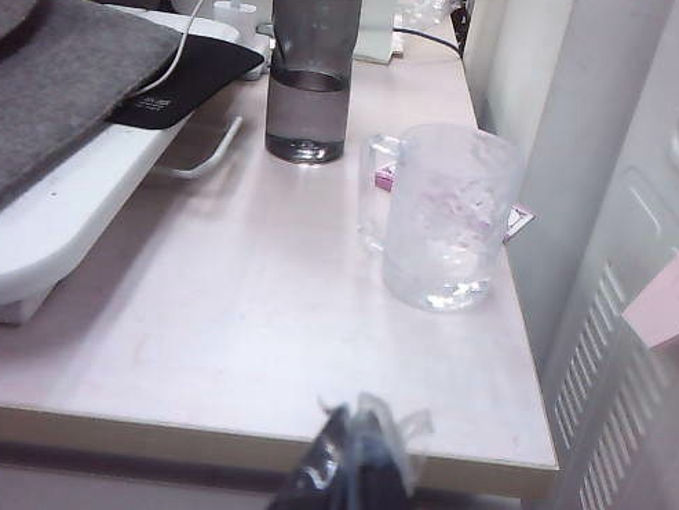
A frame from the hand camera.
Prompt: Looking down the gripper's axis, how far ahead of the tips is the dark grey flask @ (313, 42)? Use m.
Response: 0.432 meters

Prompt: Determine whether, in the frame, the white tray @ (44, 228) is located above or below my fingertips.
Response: above

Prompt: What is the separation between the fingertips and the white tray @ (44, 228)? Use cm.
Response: 28.3 centimeters

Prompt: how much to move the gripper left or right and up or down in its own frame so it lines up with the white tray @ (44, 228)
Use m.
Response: 0.177 meters to the left, 0.095 meters down

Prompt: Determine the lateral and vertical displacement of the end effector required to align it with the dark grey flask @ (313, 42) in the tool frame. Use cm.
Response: 7.4 centimeters to the left, 6.8 centimeters down

